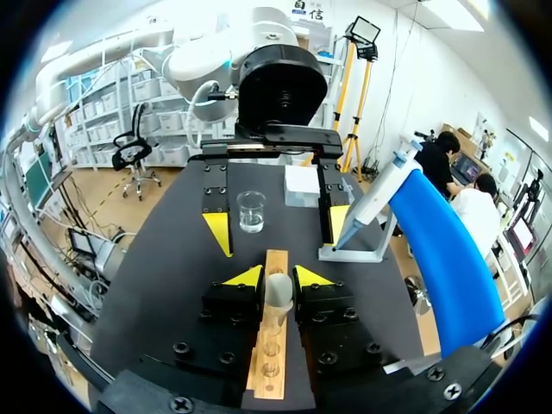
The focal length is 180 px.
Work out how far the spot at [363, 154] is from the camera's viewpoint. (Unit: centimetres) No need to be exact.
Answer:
Roughly 236 cm.
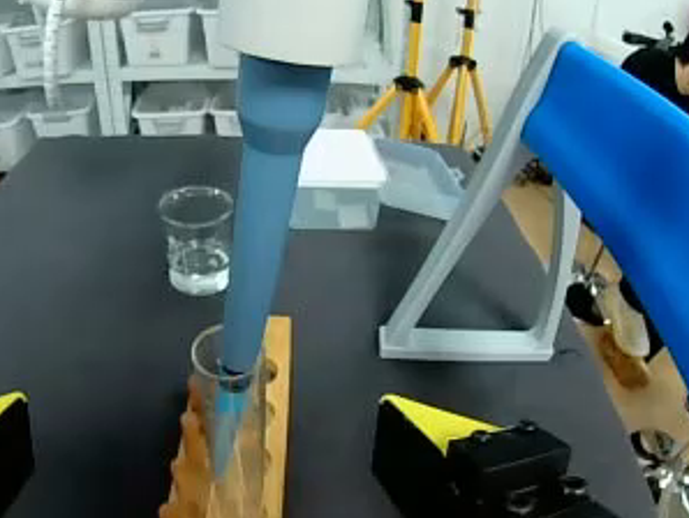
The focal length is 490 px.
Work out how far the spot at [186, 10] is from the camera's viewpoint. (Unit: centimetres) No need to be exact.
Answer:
Roughly 155 cm.
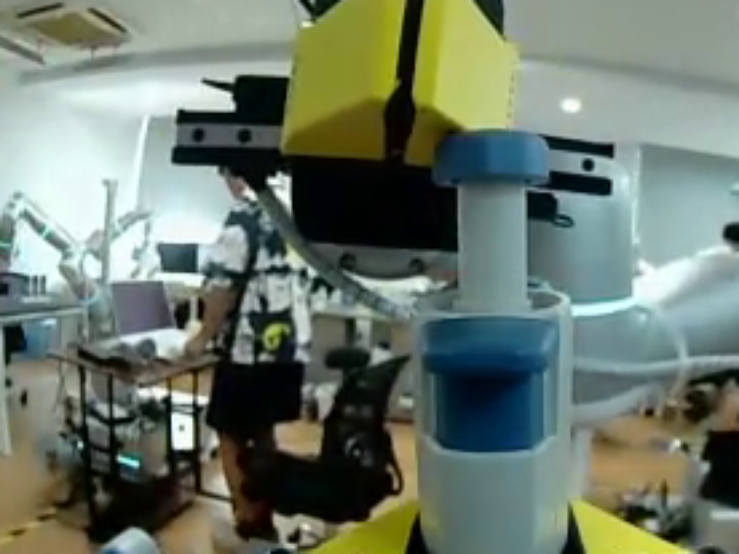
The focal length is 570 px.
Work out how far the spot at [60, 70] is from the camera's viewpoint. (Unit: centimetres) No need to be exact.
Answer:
Roughly 423 cm.
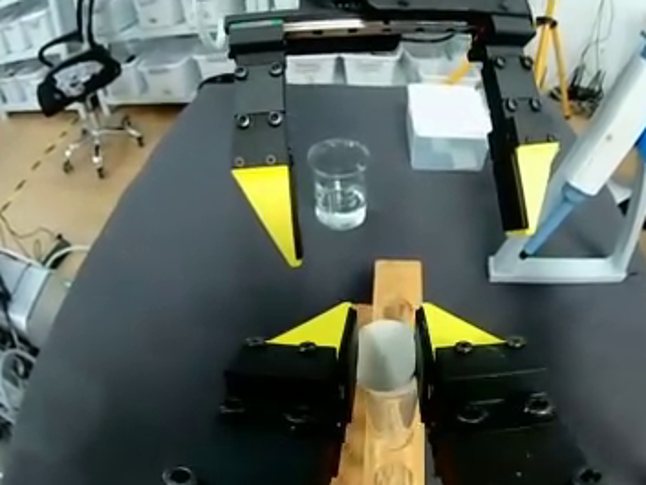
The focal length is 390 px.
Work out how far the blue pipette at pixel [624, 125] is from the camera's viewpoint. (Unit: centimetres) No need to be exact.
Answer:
Roughly 18 cm.
